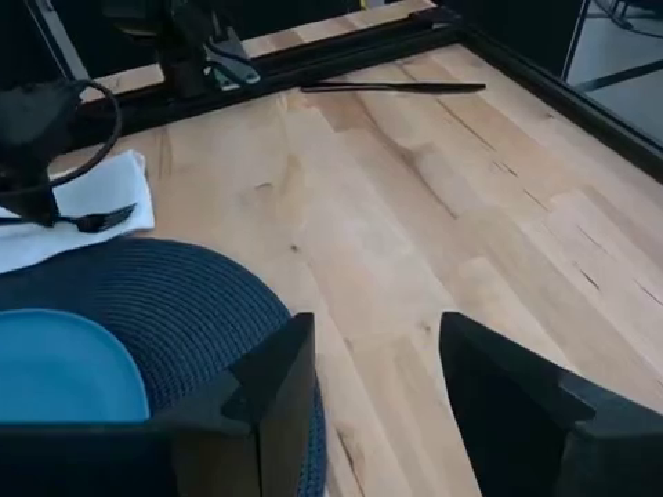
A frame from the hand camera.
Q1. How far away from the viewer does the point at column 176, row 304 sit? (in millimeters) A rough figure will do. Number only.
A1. 356

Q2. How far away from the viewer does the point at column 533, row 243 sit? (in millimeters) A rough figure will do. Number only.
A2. 363

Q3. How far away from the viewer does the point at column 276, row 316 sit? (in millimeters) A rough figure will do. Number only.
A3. 336

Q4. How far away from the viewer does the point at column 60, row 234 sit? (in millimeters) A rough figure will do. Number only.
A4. 427

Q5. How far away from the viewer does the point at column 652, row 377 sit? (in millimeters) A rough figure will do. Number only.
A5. 279

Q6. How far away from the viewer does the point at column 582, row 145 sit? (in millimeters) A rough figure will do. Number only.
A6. 441

